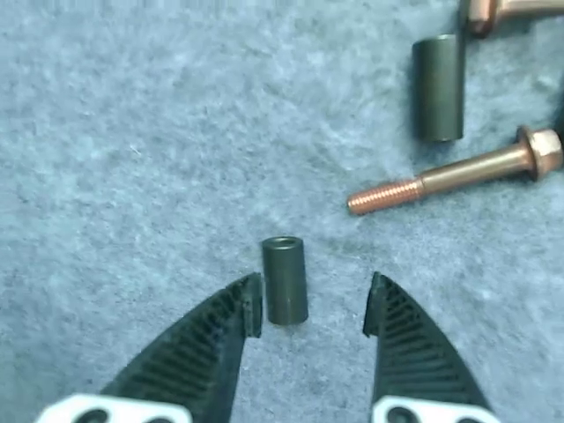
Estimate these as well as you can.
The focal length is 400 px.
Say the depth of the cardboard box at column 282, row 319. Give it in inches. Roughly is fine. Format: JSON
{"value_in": null}
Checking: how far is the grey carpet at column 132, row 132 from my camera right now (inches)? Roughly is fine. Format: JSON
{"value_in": 7}
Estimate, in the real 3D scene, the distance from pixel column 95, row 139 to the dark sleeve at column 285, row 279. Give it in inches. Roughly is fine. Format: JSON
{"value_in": 4}
